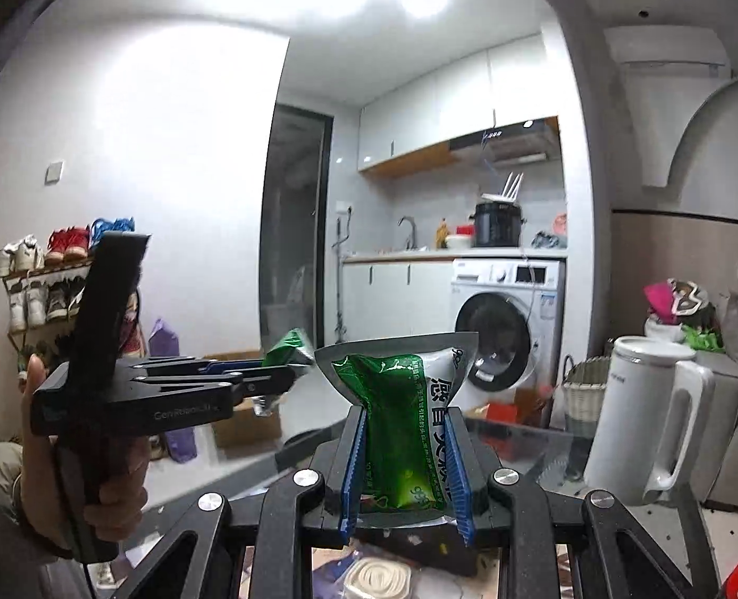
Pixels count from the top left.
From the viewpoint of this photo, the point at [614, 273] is 143.1 centimeters away.
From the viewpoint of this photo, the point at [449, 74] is 187.5 centimeters away.
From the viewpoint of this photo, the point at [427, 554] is 24.7 centimeters away.
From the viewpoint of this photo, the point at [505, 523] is 5.7 centimeters away.
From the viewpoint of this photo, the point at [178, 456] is 108.6 centimeters away.
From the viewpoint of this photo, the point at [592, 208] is 110.8 centimeters away.
